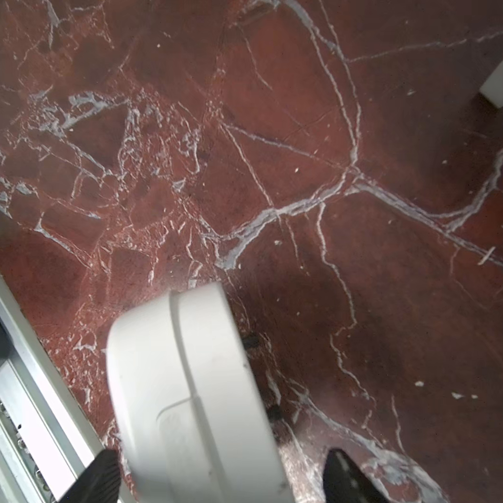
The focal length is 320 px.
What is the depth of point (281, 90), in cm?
17.2
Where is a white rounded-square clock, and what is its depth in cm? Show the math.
Pixel: (196, 397)
Endpoints: (129, 469), (269, 422)
Size in the image = √((269 - 129)² + (469 - 422)²) = 148 px
Real size ≈ 3.9 cm
Depth = focal length · real size / size in the image = 320 · 3.9 / 148 = 8.4 cm
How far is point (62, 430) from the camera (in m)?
0.20
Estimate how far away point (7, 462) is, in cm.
21.4
